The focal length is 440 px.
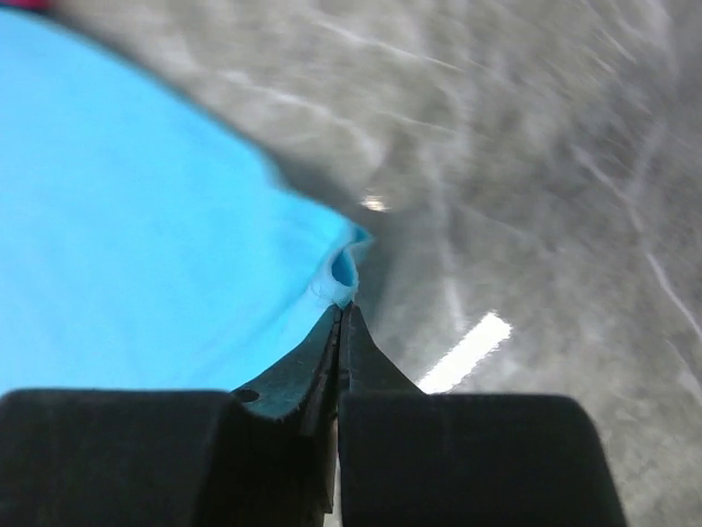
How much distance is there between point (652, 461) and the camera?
179 mm

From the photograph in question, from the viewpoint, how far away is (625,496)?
187 millimetres

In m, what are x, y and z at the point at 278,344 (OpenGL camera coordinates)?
(-0.038, -0.043, -0.230)

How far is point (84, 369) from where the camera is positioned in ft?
0.966

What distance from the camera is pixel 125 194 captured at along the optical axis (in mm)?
239

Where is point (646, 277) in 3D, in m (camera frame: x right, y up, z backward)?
(0.112, -0.005, -0.161)

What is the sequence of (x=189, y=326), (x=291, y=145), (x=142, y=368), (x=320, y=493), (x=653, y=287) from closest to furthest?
(x=320, y=493), (x=653, y=287), (x=291, y=145), (x=189, y=326), (x=142, y=368)

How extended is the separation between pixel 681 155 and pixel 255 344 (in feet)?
0.674

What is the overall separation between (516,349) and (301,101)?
0.143 m

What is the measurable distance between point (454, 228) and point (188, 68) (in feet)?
0.476

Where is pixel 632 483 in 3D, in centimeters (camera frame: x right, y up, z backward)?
(12.2, -9.5, -18.4)

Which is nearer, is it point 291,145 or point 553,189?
point 553,189

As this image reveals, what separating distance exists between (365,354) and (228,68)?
0.525 feet

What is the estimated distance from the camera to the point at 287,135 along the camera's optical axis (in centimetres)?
19.7

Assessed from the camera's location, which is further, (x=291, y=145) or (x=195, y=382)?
(x=195, y=382)

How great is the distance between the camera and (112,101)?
226 mm

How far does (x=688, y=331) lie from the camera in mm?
161

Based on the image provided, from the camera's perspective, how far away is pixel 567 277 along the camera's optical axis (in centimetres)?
17.1

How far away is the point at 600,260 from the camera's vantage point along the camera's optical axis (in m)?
0.165

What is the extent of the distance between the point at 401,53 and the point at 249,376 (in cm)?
18.1

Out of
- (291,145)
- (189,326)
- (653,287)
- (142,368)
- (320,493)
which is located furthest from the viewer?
(142,368)

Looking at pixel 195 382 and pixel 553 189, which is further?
pixel 195 382

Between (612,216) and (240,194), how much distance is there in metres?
0.162
